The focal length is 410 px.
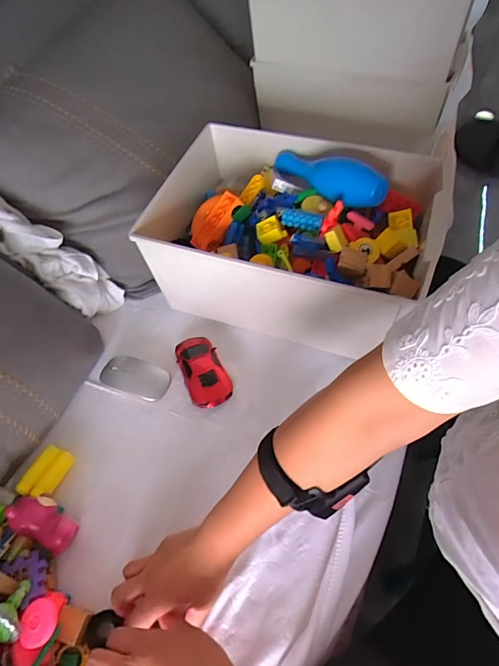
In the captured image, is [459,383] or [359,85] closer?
[459,383]

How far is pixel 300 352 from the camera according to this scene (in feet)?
2.17

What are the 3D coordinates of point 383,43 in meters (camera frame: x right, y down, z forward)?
(0.276, -0.599, 0.842)

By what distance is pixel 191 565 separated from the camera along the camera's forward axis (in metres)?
0.41

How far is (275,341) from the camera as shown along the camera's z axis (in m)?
0.67

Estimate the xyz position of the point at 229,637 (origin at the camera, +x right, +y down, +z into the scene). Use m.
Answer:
(-0.022, 0.329, 0.441)

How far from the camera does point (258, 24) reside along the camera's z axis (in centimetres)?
66.9

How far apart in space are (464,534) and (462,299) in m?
0.28

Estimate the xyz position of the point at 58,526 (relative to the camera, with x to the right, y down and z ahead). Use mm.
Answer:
(-222, 224, 472)

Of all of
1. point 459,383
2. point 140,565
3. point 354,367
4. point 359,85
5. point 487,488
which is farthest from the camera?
point 359,85

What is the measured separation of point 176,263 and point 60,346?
0.21 meters

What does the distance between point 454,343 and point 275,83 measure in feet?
2.83

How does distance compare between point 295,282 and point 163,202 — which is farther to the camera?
point 163,202

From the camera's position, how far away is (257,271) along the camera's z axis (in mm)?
524

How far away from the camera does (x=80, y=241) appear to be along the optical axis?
2.264 ft

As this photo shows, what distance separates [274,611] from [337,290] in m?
0.38

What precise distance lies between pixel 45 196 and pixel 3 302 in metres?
0.21

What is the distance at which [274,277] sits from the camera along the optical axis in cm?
52.2

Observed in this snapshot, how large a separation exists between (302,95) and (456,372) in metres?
0.89

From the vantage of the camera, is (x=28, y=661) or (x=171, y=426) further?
(x=171, y=426)

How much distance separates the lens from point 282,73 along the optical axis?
852 mm

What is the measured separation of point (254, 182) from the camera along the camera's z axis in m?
0.66

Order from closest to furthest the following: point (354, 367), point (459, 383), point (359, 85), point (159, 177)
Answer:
point (459, 383) < point (354, 367) < point (159, 177) < point (359, 85)
